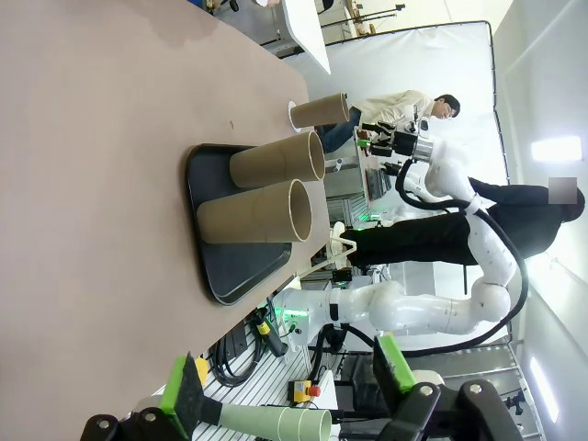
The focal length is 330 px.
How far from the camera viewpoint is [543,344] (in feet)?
8.55

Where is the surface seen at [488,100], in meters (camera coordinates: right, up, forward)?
(1.858, 1.179, 2.555)

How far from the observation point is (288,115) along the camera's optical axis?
914mm

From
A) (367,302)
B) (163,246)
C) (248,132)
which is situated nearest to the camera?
(163,246)

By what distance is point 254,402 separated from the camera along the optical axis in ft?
2.81

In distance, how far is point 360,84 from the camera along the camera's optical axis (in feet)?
9.05

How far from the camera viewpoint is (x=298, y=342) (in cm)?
100.5

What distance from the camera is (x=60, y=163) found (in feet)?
0.87

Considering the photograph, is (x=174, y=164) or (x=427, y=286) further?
(x=427, y=286)

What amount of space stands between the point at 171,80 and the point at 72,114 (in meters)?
0.20

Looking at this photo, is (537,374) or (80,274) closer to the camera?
(80,274)

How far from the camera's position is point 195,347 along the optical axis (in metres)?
0.44

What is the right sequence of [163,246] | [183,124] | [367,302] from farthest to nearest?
[367,302] > [183,124] > [163,246]

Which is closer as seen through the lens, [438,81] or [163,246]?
[163,246]

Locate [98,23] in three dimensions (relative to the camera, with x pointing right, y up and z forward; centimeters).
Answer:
(-22.4, 24.2, 29.7)

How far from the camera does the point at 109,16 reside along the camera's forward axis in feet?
1.02

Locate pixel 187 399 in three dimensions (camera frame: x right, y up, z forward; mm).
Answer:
(-35, -60, 102)

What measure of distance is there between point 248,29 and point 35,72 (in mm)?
2186

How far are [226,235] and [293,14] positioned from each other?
1080mm

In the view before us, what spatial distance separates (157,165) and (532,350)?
4035 millimetres

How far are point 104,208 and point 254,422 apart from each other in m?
0.56

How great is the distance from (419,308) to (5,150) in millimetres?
950

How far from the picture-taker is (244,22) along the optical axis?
198.4cm
